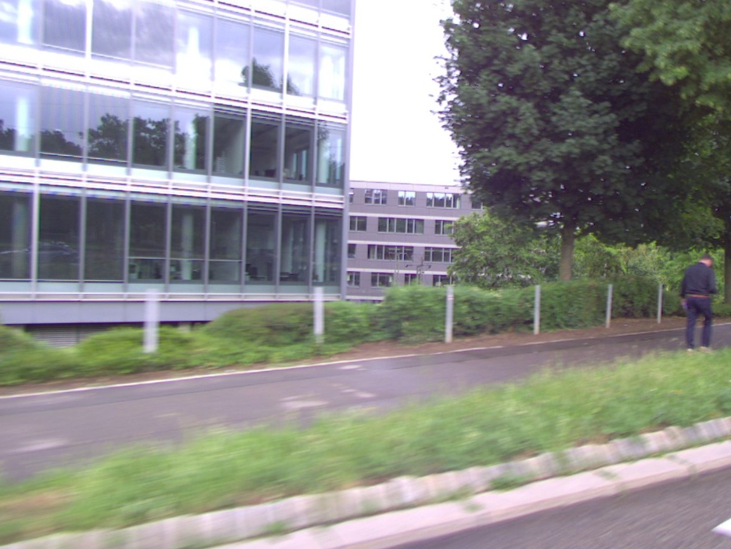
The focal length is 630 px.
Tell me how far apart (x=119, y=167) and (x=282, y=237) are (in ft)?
31.2

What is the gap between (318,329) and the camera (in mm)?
9411

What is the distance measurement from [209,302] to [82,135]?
23.6ft

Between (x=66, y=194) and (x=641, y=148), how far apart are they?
1864 centimetres

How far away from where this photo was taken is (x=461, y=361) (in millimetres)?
9126

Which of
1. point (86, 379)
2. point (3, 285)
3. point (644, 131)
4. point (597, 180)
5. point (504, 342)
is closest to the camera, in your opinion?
point (86, 379)

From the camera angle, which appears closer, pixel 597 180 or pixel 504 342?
pixel 504 342

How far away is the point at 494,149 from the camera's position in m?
14.1

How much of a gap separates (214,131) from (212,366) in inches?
904

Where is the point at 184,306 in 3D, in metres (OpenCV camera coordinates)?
(-6.79, 1.16, 24.28)

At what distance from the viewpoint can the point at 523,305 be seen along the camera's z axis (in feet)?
41.1

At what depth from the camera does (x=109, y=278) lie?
23012 mm

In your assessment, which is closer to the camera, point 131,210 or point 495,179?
point 495,179

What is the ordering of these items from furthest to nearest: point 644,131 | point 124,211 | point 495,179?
point 124,211 > point 495,179 > point 644,131

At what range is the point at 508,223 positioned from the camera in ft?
51.6

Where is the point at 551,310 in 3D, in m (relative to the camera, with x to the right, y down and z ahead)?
(3.96, 0.73, 13.15)

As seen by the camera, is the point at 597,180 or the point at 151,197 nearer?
the point at 597,180

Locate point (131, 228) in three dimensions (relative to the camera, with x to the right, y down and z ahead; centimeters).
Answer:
(-1036, -198, 2869)

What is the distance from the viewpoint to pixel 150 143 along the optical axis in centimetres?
2881

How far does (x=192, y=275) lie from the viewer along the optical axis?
25.0 metres

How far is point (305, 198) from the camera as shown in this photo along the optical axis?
86.6 feet

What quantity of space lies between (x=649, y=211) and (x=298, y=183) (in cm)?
1446

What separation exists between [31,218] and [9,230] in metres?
0.76
